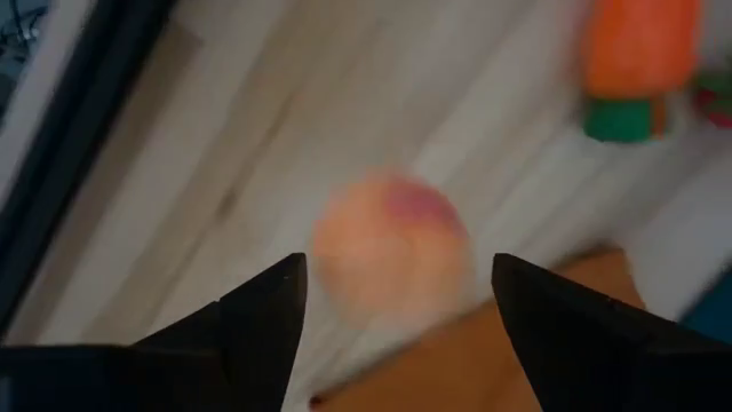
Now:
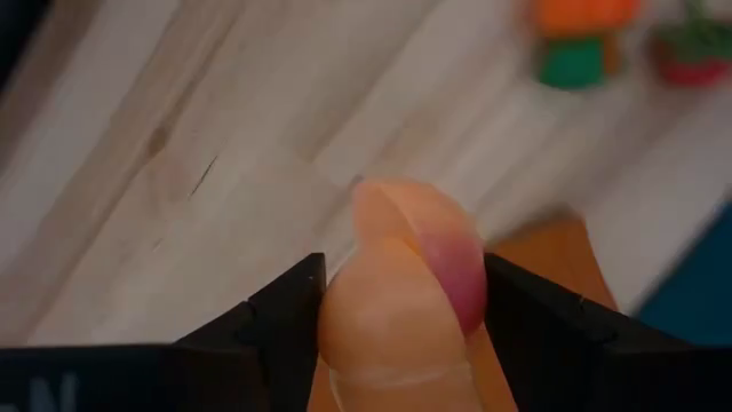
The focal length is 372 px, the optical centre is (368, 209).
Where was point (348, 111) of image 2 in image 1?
[402, 168]
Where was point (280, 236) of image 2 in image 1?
[340, 280]
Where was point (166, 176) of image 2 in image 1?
[236, 234]
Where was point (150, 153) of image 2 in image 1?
[221, 216]
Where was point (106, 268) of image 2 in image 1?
[184, 315]
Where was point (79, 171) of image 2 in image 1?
[158, 234]
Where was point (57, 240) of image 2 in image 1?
[140, 294]
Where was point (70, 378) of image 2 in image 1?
on the gripper
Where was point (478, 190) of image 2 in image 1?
[524, 230]
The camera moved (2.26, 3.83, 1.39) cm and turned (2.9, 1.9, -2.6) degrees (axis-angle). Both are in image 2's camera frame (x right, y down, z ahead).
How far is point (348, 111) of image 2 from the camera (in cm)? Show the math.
Match in image 1: (402, 168)
Lens distortion: small
With the camera's turn undone = (402, 168) rotated by (-2.9, -1.9, 2.6) degrees = (391, 188)
Parallax in y = 188 − 111 = 77 px
Pixels from centre = 188 − 209 = -21 px
Depth = (focal length × move down − pixels from centre × move ahead) ÷ parallax = (372 × 3.83 − (-21) × 1.39) ÷ 77 = (1424.76 − (-29.19)) ÷ 77 = 1453.95 ÷ 77 = 18.9 cm
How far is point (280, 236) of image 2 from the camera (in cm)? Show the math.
Match in image 1: (340, 280)
Lens distortion: small
With the camera's turn undone = (340, 280) rotated by (-2.9, -1.9, 2.6) degrees = (324, 298)
Parallax in y = 298 − 236 = 62 px
Pixels from centre = 298 − 209 = 89 px
Depth = (focal length × move down − pixels from centre × move ahead) ÷ parallax = (372 × 3.83 − 89 × 1.39) ÷ 62 = (1424.76 − 123.71) ÷ 62 = 1301.05 ÷ 62 = 21.0 cm
